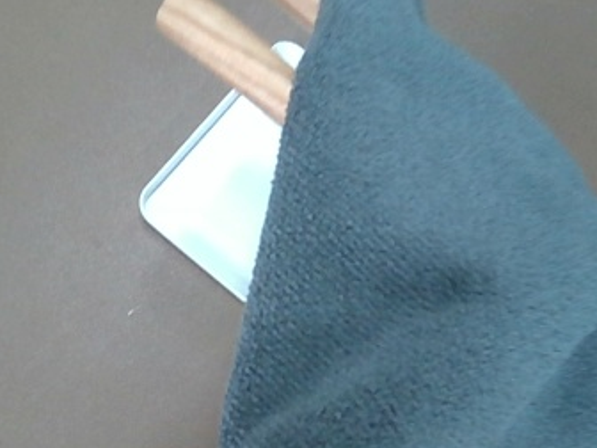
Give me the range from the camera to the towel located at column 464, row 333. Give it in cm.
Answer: about 14.4 cm
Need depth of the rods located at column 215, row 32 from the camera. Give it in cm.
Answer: about 16.9 cm
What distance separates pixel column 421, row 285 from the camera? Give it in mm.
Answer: about 148 mm
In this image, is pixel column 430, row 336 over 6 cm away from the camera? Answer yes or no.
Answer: yes
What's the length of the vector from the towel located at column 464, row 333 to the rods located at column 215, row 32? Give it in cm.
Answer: about 9.1 cm
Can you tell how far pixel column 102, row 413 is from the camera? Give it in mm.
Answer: about 278 mm
